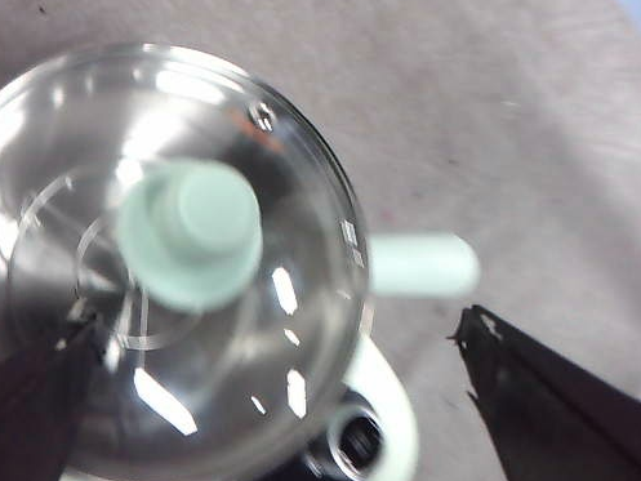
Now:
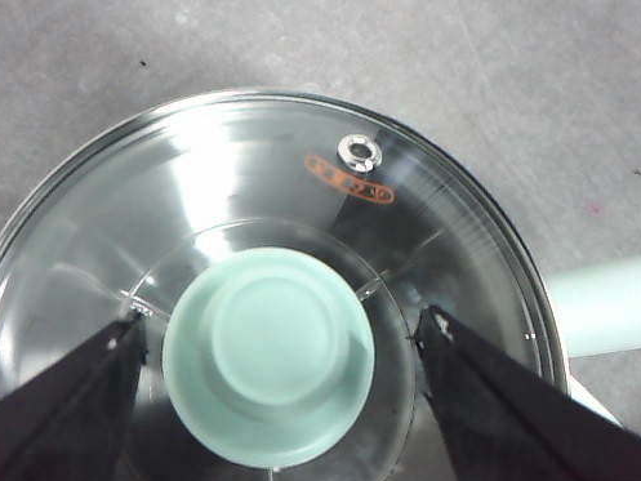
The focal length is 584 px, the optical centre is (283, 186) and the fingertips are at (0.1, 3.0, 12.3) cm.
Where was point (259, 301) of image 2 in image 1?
[210, 183]
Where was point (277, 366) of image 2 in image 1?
[217, 224]
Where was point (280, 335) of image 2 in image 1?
[220, 207]
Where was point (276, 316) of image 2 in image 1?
[219, 195]
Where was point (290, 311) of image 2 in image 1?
[227, 194]
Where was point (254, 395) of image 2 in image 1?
[202, 240]
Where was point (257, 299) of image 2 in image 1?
[208, 182]
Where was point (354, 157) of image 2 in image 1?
[260, 119]
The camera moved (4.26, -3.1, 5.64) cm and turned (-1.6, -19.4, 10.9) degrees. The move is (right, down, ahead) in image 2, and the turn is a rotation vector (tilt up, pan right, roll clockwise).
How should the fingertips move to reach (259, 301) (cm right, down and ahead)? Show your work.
In image 1: (210, 183)
Lens distortion: small
With the camera's turn undone = (210, 183) rotated by (1.6, 19.4, -10.9) degrees = (408, 161)
Disparity in x = 408 - 259 = 149 px
Pixels from centre = 408 - 283 = 125 px
Depth = (focal length · move right - pixels from centre · move ahead) / disparity = (584 · 4.26 - 125 · 5.64) / 149 = (2487.84 - 705) / 149 = 1782.84 / 149 = 12.0 cm
Right of the camera = (x - centre x) · depth / focal length = (259 - 283) · 12.0 / 584 = -0.5 cm
Down from the camera = (y - centre y) · depth / focal length = (301 - 186) · 12.0 / 584 = 2.4 cm
From the fingertips = (right, down, depth) - fingertips = (-0.5, 2.4, 12.0) - (0.1, 3.0, 12.3) = (-0.6, -0.6, -0.3) cm
Is that point where the fingertips would close? yes
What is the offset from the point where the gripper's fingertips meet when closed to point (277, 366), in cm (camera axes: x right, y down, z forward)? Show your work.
In image 1: (217, 224)
Lens distortion: small
With the camera's turn undone = (217, 224) rotated by (1.6, 19.4, -10.9) degrees = (423, 201)
Disparity in y = 201 - 366 = -165 px
Pixels from centre = 201 - 186 = 15 px
Depth = (focal length · move down - pixels from centre · move ahead) / disparity = (584 · (-3.1) - 15 · 5.64) / (-165) = (-1810.4 - 84.6) / (-165) = -1895 / (-165) = 11.5 cm
Right of the camera = (x - centre x) · depth / focal length = (277 - 283) · 11.5 / 584 = -0.1 cm
Down from the camera = (y - centre y) · depth / focal length = (366 - 186) · 11.5 / 584 = 3.5 cm
From the fingertips = (right, down, depth) - fingertips = (-0.1, 3.5, 11.5) - (0.1, 3.0, 12.3) = (-0.2, 0.5, -0.8) cm
Is that point where the fingertips would close? yes
